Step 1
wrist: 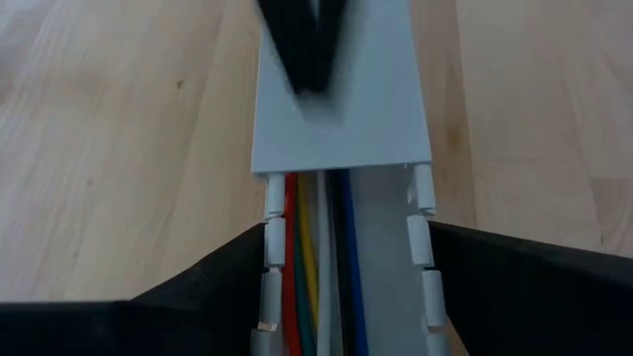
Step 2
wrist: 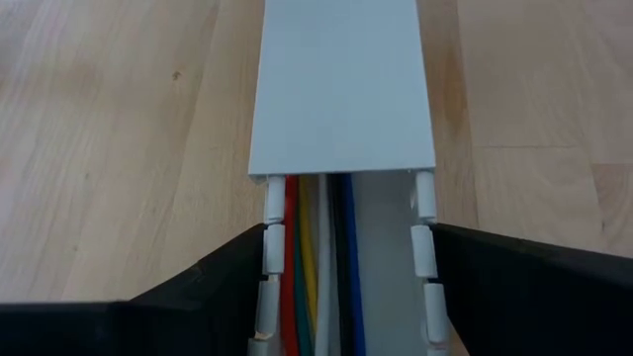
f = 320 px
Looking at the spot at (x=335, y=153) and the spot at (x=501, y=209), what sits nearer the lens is the spot at (x=335, y=153).
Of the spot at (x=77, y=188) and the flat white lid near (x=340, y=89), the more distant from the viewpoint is the spot at (x=77, y=188).
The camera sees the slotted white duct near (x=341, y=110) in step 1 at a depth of 96 millimeters.
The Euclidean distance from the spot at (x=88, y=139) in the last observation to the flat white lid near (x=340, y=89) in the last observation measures 141 millimeters.
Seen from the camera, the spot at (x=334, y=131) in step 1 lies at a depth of 93 millimeters.
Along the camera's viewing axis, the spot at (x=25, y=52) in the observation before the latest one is 200 millimeters out.
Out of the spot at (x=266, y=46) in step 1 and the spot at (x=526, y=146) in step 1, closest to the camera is the spot at (x=266, y=46) in step 1.
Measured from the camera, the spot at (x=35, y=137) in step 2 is 169 millimeters away.
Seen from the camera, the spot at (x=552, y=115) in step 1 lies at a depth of 134 millimeters.
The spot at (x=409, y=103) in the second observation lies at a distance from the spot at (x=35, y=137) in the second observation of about 193 millimeters.
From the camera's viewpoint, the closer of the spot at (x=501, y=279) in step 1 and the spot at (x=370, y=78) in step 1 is the spot at (x=501, y=279) in step 1.
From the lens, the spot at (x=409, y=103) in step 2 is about 95 millimeters away.
